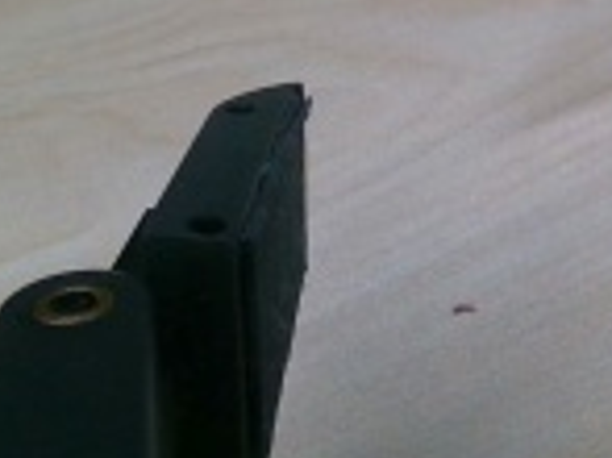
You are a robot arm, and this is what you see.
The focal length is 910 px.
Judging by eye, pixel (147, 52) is 7.0 in from the camera.
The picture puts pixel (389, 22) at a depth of 7.0 in.
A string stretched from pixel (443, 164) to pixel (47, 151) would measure 2.8 in.
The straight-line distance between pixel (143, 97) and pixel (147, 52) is 0.5 in.
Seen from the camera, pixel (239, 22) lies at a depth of 7.1 in.
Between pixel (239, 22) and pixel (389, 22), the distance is 1.2 in.
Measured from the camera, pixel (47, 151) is 6.6 in away.
